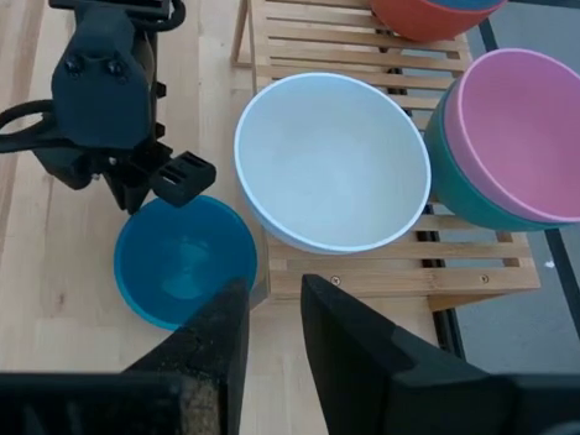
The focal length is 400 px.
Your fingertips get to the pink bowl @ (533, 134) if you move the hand twenty-five centimetres to the right, zero centimetres up and twenty-six centimetres forward.
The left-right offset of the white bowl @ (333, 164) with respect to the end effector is seven centimetres to the right.
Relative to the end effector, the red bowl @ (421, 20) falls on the right.
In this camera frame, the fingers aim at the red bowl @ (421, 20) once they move up.
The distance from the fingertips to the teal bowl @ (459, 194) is twenty-seven centimetres.
